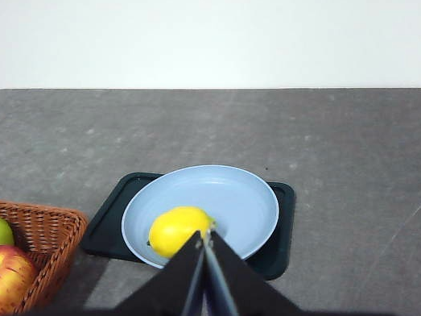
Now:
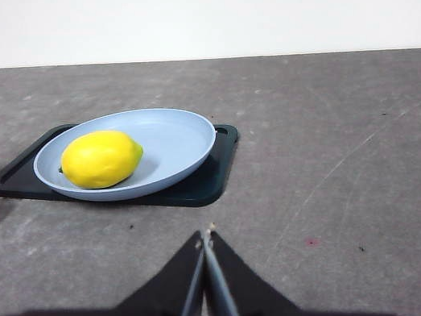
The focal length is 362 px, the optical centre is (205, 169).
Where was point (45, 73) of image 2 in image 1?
[100, 99]
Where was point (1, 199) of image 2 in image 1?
[92, 257]
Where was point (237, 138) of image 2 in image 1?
[294, 199]
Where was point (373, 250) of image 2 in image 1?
out of view
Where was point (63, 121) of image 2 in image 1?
[129, 165]
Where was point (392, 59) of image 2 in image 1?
out of view
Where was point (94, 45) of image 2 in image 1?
[145, 72]
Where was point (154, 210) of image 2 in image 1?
hidden
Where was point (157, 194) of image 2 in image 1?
hidden
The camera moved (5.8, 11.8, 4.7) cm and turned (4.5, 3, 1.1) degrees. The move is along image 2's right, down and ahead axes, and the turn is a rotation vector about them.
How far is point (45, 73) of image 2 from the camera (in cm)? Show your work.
In image 1: (100, 99)
Lens distortion: small
Without the rotation = (100, 99) rotated by (-4.5, -3, -1.1) degrees = (79, 129)
Disparity in y = 129 − 73 = 56 px
Pixels from centre = 129 − 169 = -40 px
Depth = (focal length × move down − pixels from centre × move ahead) ÷ disparity = (362 × 11.8 − (-40) × 4.7) ÷ 56 = (4271.6 − (-188)) ÷ 56 = 4459.6 ÷ 56 = 79.6 cm
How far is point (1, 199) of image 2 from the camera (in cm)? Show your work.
In image 1: (92, 257)
Lens distortion: small
Without the rotation = (92, 257) rotated by (-4.5, -3, -1.1) degrees = (70, 292)
Disparity in y = 292 − 199 = 93 px
Pixels from centre = 292 − 169 = 123 px
Depth = (focal length × move down − pixels from centre × move ahead) ÷ disparity = (362 × 11.8 − 123 × 4.7) ÷ 93 = (4271.6 − 578.1) ÷ 93 = 3693.5 ÷ 93 = 39.7 cm
